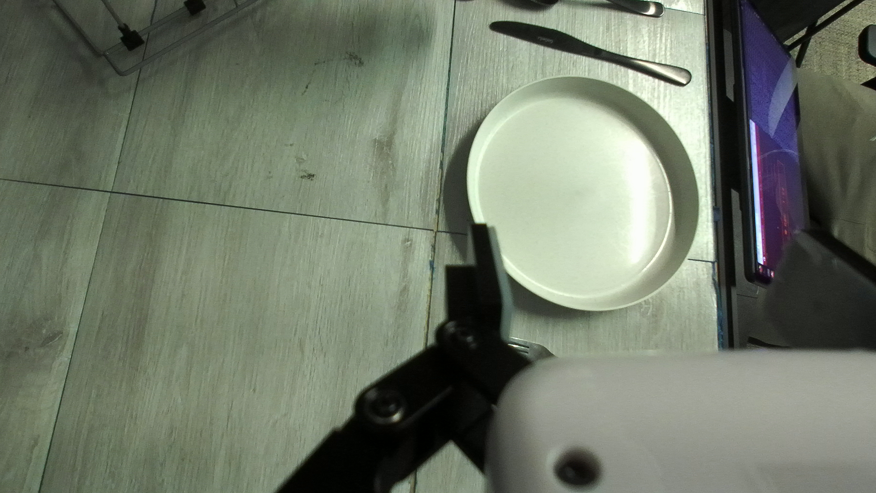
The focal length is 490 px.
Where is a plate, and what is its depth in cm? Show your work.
Position in the image: (582, 180)
Opposite edges: (519, 88), (650, 295)
Size in pixels = √((650 - 519)² + (295 - 88)²) = 245 px
True size ≈ 25.2 cm
Distance = focal length · true size / size in pixels = 490 · 25.2 / 245 = 50.4 cm
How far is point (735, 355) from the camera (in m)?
0.08
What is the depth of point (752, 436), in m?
0.07
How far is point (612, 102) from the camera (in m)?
0.55
